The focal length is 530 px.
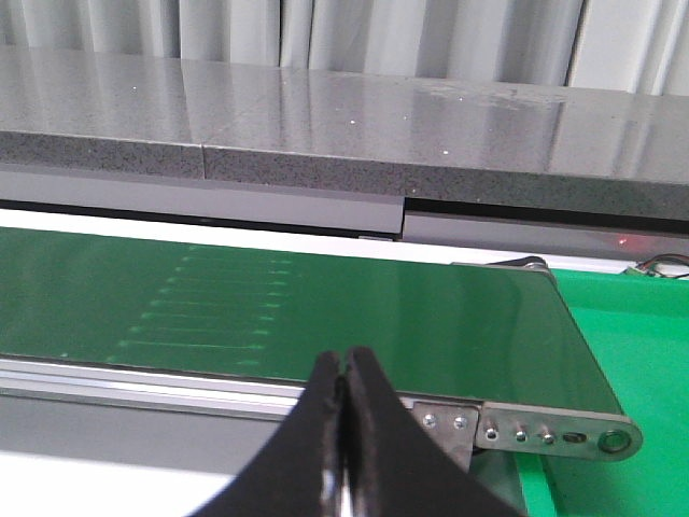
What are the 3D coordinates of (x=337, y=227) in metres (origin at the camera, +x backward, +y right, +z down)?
(-0.614, -0.004, -0.021)

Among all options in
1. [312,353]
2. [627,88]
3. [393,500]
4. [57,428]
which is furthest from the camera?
[627,88]

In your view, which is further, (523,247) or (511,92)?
(511,92)

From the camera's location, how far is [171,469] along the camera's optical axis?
31.6 cm

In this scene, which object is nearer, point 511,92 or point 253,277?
point 253,277

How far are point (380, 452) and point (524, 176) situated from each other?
52.4 centimetres

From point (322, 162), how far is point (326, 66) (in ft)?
2.068

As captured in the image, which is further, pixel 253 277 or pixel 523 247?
pixel 523 247

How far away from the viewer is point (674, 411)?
0.379 meters

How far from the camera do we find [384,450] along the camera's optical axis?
0.075m

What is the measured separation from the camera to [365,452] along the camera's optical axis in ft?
0.251

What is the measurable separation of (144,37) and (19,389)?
40.46 inches

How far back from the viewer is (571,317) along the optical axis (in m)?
0.353

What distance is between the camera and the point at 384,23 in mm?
1097

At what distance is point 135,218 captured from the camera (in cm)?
62.7

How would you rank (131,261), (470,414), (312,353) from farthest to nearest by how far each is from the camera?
(131,261) > (312,353) > (470,414)

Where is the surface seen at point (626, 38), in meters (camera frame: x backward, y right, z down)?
(-1.049, 0.559, -0.408)

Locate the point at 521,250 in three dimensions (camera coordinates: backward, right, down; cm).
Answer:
(-60.8, 20.6, 0.5)

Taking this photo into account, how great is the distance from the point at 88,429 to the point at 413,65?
37.31 inches

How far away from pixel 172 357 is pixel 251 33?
0.954 meters

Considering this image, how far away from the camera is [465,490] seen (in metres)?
0.065

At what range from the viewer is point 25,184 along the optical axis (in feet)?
2.027

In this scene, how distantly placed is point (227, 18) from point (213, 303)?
930 mm
